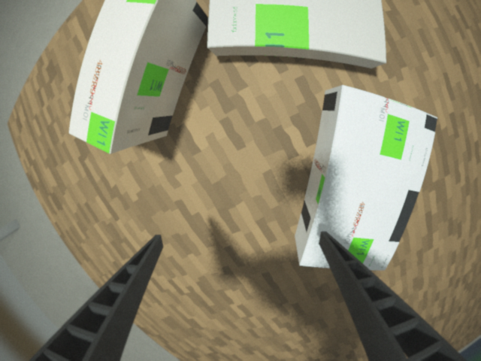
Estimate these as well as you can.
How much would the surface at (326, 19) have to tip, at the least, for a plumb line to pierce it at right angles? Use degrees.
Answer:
~0 degrees
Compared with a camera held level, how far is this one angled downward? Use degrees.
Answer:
~70 degrees
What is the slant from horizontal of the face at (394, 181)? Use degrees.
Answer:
~0 degrees
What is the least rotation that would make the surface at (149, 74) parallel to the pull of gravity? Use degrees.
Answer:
~0 degrees
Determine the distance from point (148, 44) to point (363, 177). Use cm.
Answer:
~14.3 centimeters
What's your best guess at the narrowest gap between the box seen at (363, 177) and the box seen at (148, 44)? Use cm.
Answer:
~10.2 centimeters
